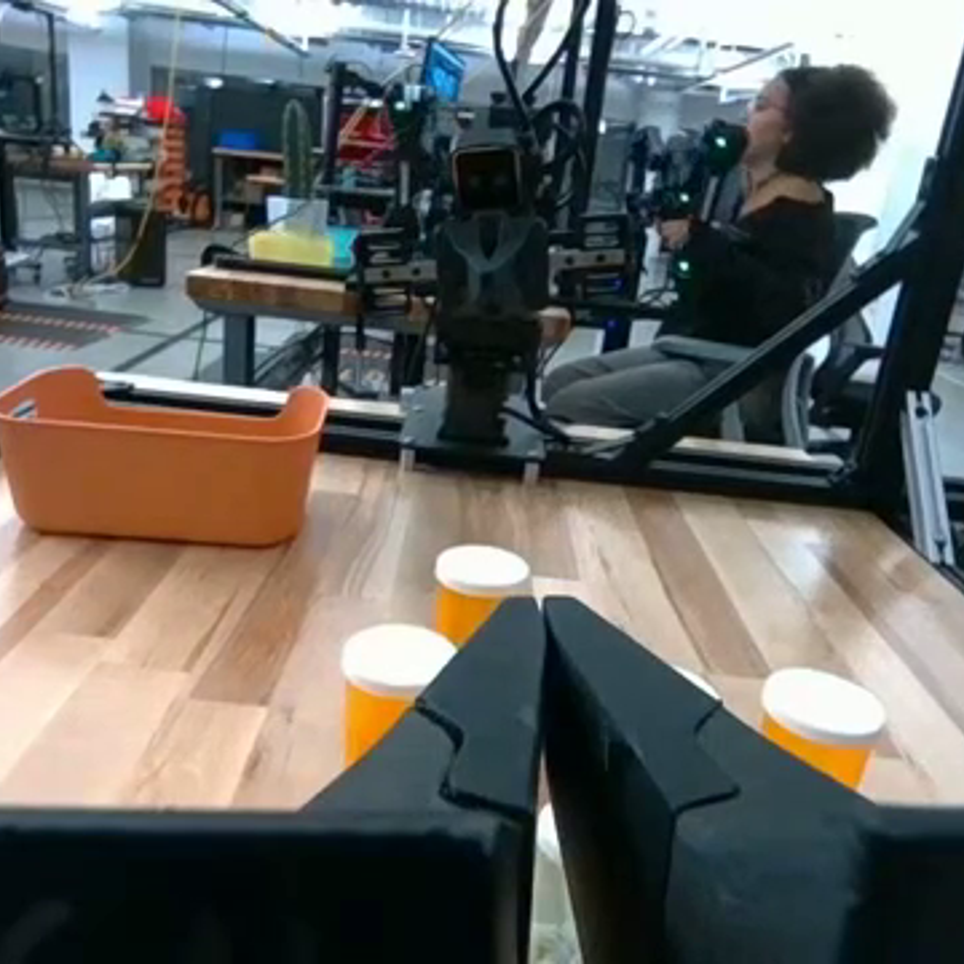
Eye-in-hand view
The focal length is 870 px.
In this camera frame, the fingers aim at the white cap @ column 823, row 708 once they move down.
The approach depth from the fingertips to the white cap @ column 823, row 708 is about 186 mm.
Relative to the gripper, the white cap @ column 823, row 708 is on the right.
